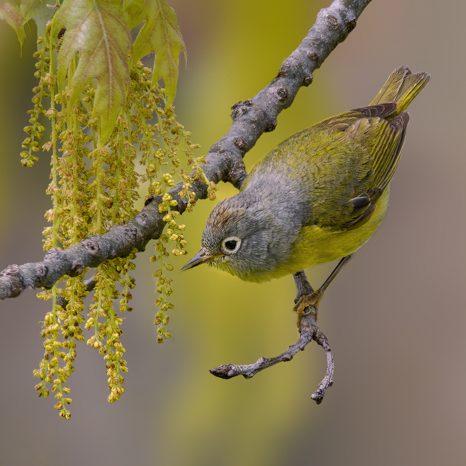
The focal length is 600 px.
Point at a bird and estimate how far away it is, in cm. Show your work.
Position in the image: (313, 192)
Edges: (181, 269), (429, 78)
Size in pixels = √((429 - 181)² + (269 - 78)²) = 313 px
Physical size ≈ 10.8 cm
Depth = focal length × physical size / size in pixels = 600 × 10.8 / 313 = 20.7 cm
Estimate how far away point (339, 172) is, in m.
0.21
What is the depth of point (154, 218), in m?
0.17
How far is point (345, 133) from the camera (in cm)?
21.8
